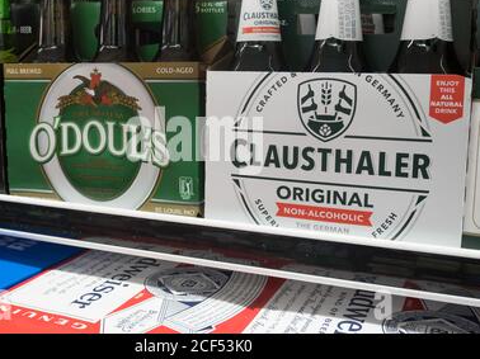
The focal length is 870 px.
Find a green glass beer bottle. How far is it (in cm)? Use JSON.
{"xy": [428, 24], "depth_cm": 68.5}
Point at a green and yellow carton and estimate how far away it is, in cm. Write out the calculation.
Location: (106, 135)
Edges: (6, 122), (197, 145)
Span in the image = sqrt((197 - 6)^2 + (145 - 122)^2) = 192 px
Physical span ≈ 16.7 cm
Depth = focal length * physical span / span in the image = 870 * 16.7 / 192 = 75.7 cm
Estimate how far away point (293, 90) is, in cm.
67.7
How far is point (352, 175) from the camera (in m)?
0.665
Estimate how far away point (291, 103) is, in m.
0.679
